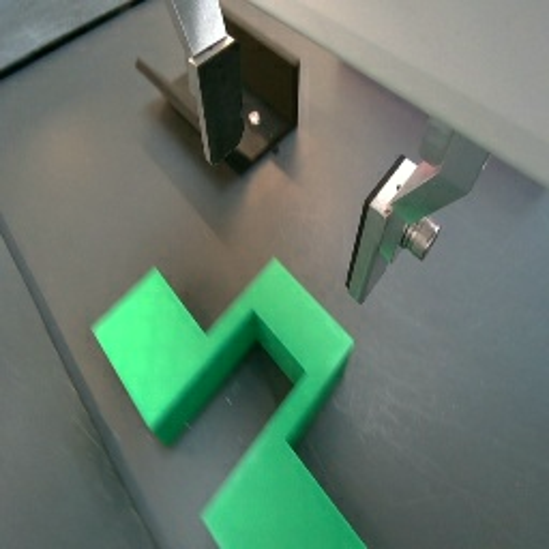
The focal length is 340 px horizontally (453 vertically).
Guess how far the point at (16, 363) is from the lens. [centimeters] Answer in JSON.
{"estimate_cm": 19.2}
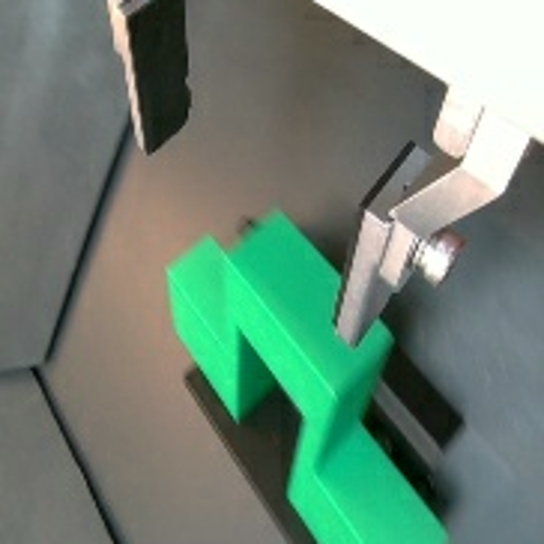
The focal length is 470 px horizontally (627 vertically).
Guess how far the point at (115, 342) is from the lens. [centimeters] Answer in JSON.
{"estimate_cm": 35.7}
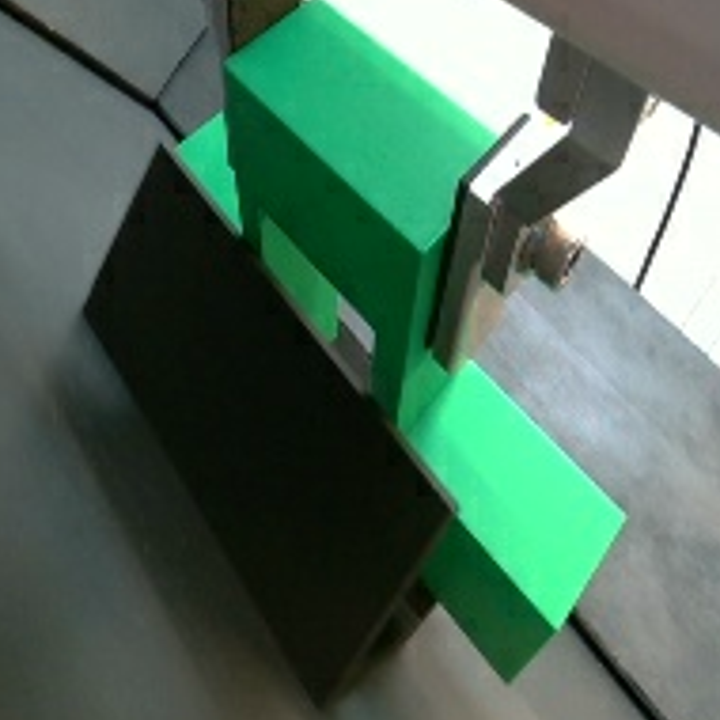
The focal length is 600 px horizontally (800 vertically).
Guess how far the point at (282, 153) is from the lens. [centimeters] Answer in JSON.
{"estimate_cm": 13.2}
